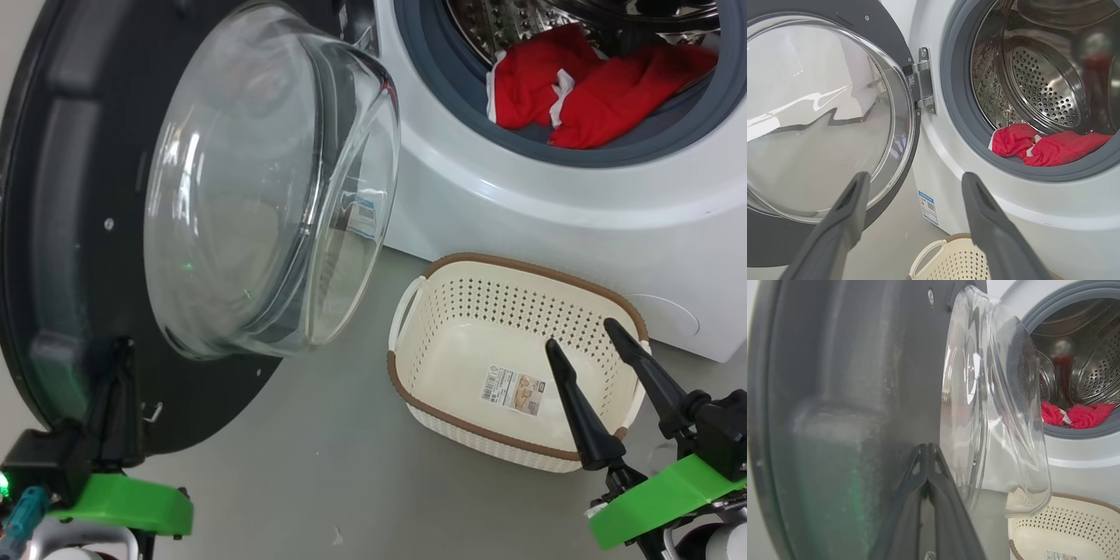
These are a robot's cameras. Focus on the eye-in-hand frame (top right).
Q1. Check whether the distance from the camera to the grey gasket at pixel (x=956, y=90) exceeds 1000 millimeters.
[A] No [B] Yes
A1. A

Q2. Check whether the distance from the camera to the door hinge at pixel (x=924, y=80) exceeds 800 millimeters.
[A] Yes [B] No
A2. B

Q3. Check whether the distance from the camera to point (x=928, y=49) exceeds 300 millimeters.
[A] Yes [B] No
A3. A

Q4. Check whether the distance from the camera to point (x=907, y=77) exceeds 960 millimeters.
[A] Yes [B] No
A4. B

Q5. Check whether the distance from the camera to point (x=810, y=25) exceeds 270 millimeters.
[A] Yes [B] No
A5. A

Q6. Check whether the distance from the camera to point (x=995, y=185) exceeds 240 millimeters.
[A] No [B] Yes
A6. B

